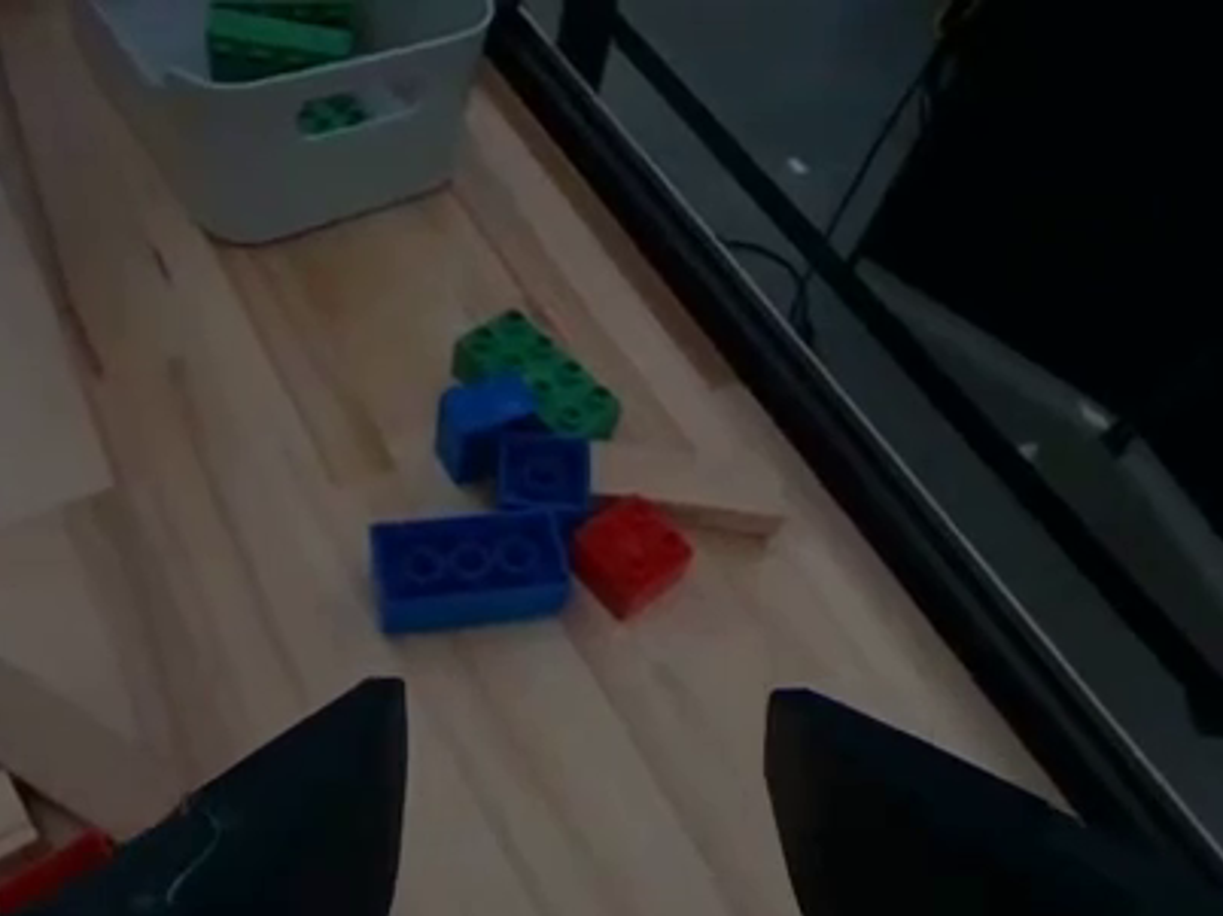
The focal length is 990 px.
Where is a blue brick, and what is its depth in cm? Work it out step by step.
Pixel: (473, 567)
Opposite edges: (376, 580), (566, 560)
Size in pixels = √((566 - 376)² + (580 - 560)²) = 191 px
True size ≈ 6.5 cm
Depth = focal length × true size / size in pixels = 990 × 6.5 / 191 = 33.7 cm
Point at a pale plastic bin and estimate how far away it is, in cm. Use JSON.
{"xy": [269, 181], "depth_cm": 39.3}
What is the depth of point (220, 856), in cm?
6.6
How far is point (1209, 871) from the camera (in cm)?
32.1
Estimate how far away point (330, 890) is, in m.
0.08
